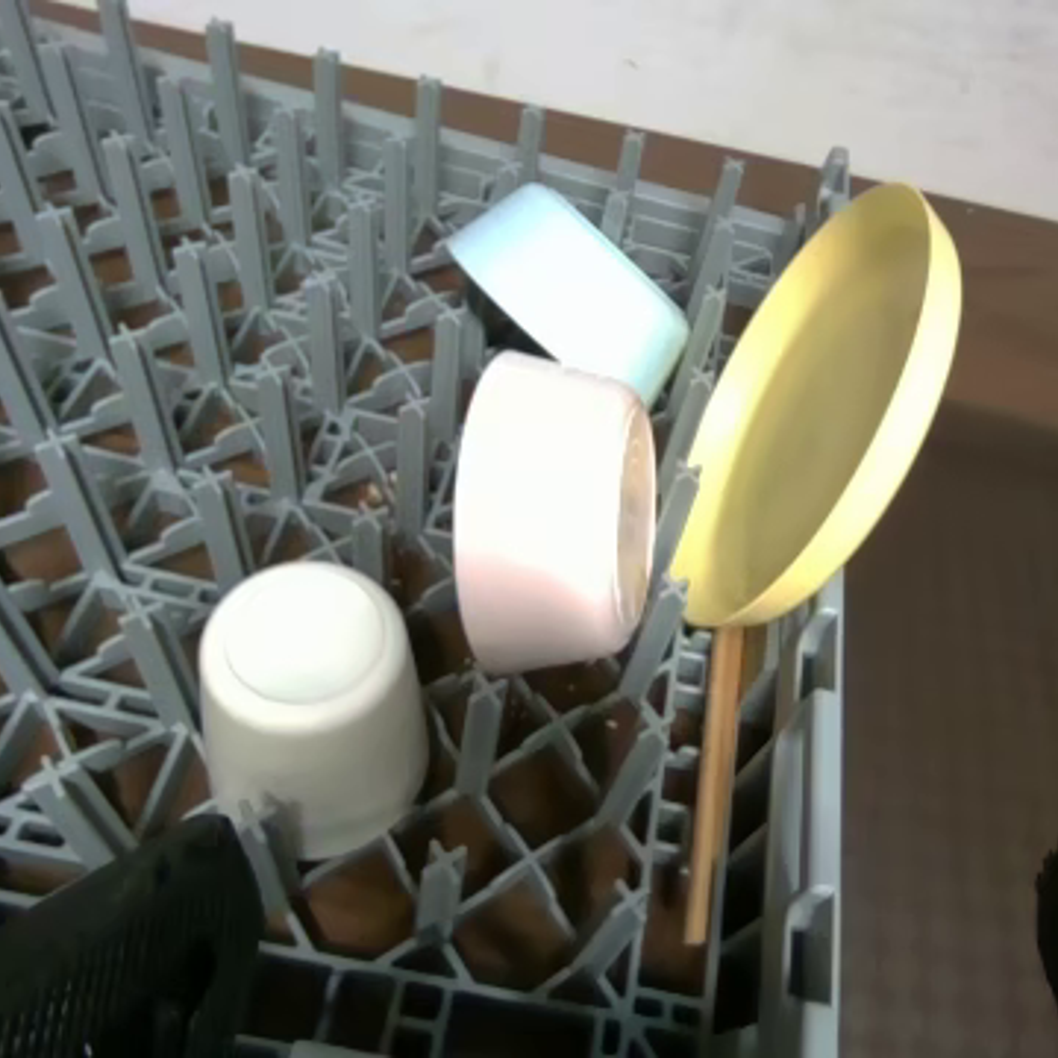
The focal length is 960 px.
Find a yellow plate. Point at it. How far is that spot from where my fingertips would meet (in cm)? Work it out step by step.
Where the fingertips would meet: at (638, 868), depth ≈ 9.5 cm
Yellow plate: at (827, 398), depth ≈ 39.9 cm
Ahead = object depth - fingertip depth = 39.9 - 9.5 = 30.4 cm
Right of the fingertips ≈ 7.5 cm
Down from the fingertips ≈ -8.9 cm
Straight-line distance = √(ahead² + right² + down²) = √(30.4² + 7.5² + (-8.9)²) = 32.6 cm
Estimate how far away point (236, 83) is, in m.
0.499
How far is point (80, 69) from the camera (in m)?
0.515
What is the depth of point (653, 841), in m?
0.362
